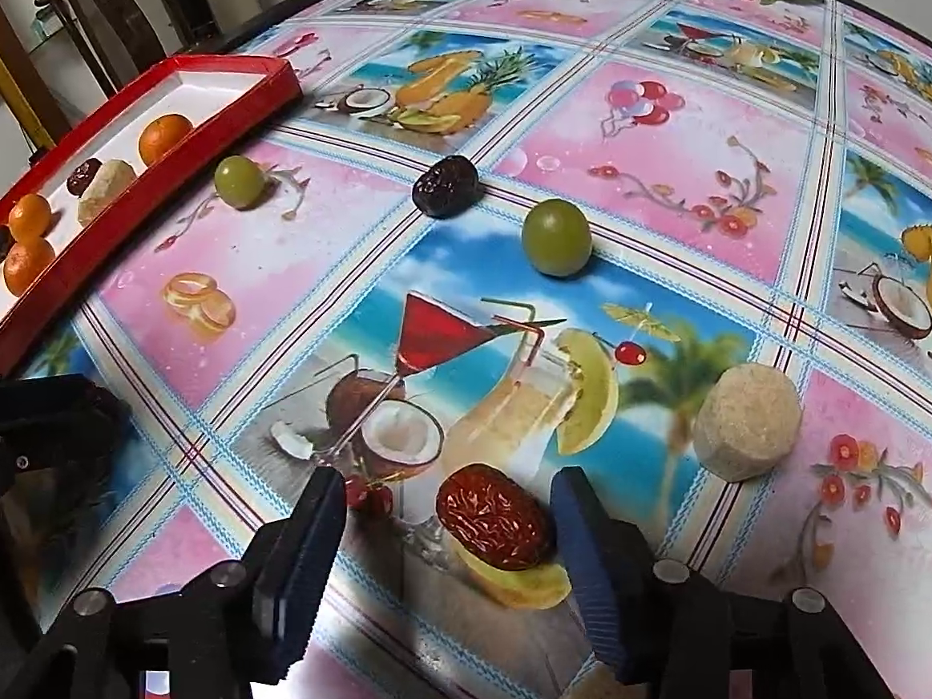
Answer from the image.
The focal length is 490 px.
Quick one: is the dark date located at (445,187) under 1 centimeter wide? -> No.
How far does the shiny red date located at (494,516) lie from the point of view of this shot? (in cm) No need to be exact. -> 11 centimeters.
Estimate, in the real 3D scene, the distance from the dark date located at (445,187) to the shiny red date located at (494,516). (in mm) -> 122 millimeters.
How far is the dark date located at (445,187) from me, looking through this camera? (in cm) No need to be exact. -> 18 centimeters.
